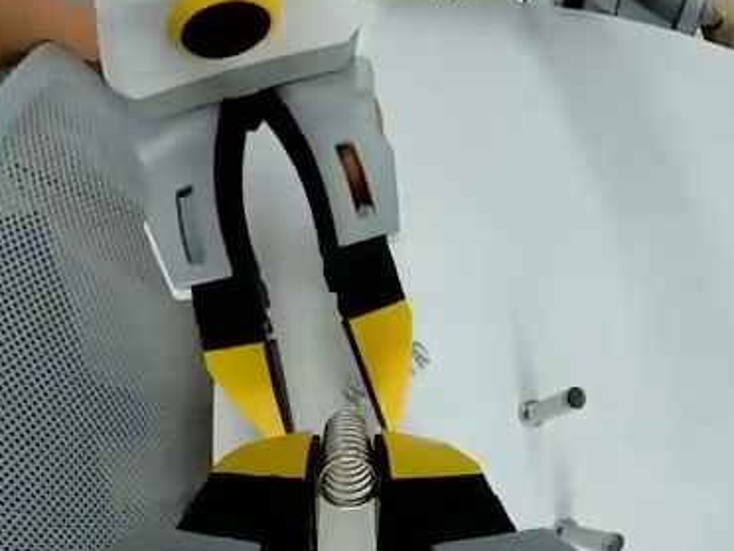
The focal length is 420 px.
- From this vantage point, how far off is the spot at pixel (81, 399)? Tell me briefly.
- The camera is separated from the spot at pixel (81, 399) by 17 centimeters.
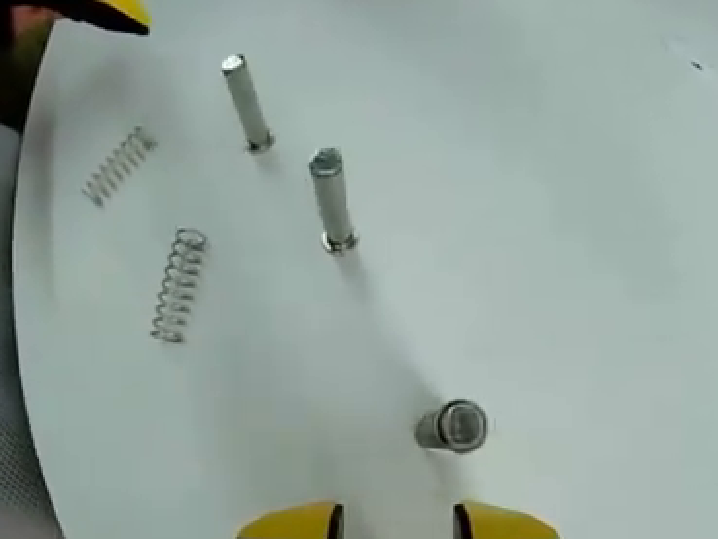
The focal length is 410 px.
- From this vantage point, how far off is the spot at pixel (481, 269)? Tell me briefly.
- The camera is separated from the spot at pixel (481, 269) by 18 centimeters.
